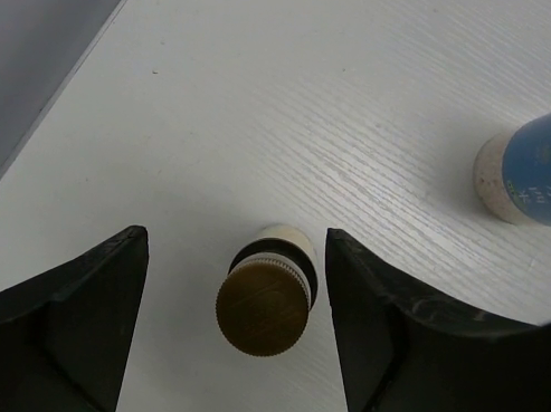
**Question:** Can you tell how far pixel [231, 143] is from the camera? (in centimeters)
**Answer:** Approx. 29cm

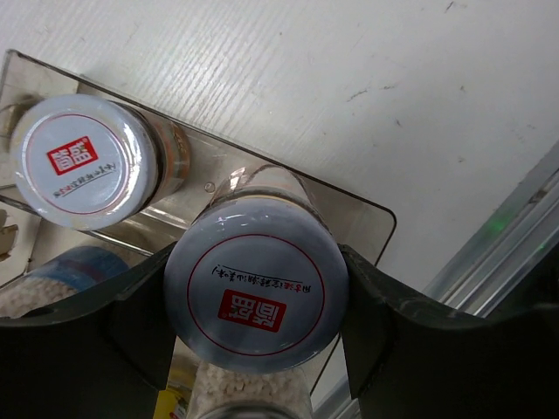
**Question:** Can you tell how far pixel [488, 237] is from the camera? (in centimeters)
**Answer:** Approx. 28cm

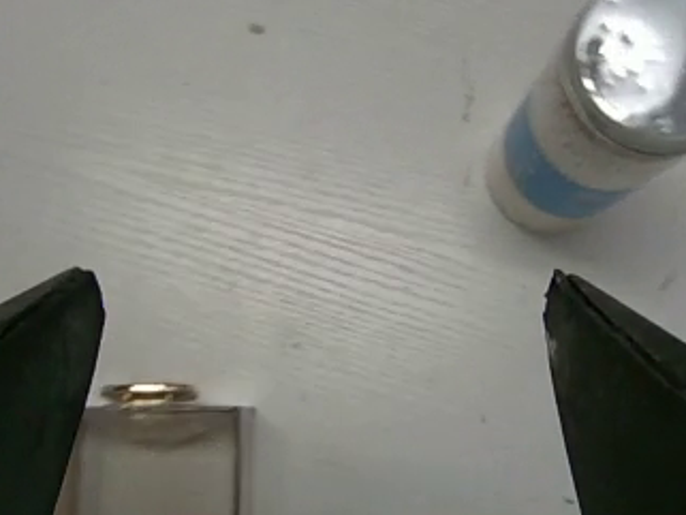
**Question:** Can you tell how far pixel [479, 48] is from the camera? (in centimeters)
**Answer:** Approx. 41cm

